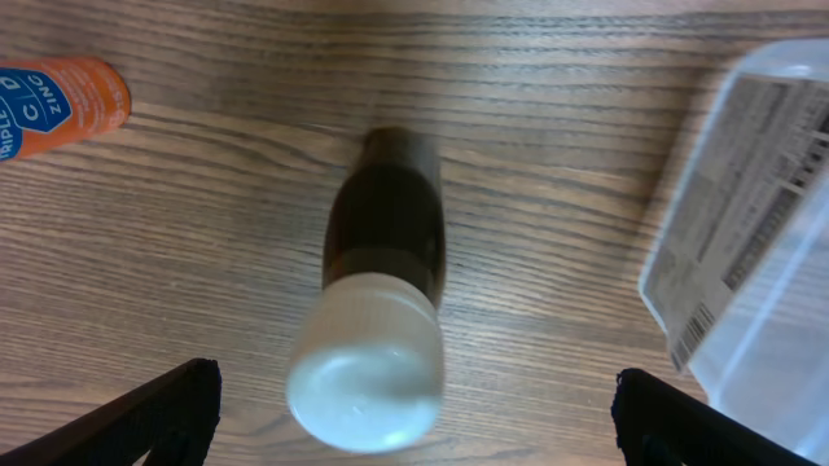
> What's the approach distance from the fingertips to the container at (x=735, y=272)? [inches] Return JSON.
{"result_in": 1.3}
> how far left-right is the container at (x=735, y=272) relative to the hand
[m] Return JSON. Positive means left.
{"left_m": -0.094}
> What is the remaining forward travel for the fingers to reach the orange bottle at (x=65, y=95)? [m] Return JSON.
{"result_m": 0.069}
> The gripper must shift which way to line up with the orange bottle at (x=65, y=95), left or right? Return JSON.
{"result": "left"}
